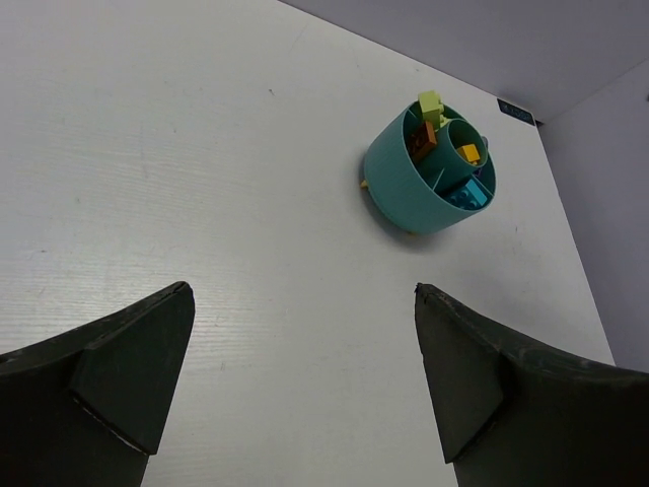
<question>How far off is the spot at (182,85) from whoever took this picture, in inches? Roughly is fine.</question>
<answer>approx. 17 in</answer>
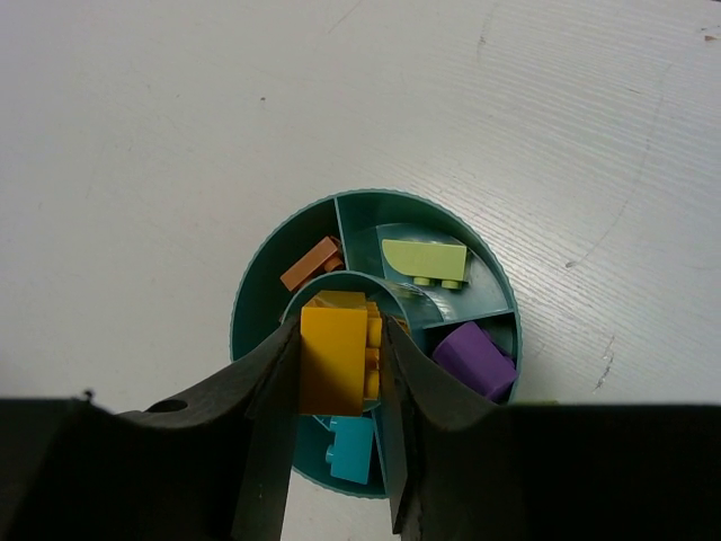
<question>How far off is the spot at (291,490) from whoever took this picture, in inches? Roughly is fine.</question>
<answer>approx. 13 in</answer>
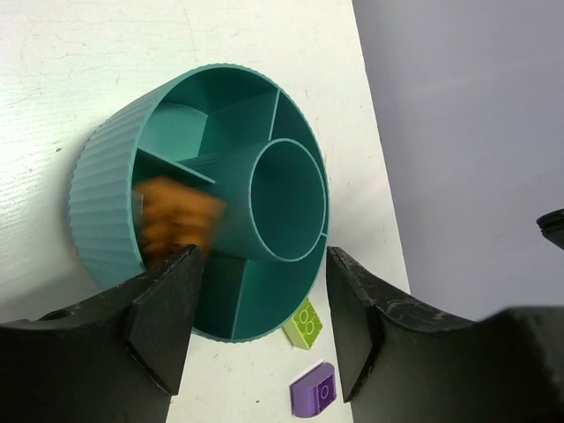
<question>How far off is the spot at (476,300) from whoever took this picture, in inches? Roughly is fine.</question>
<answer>approx. 24 in</answer>
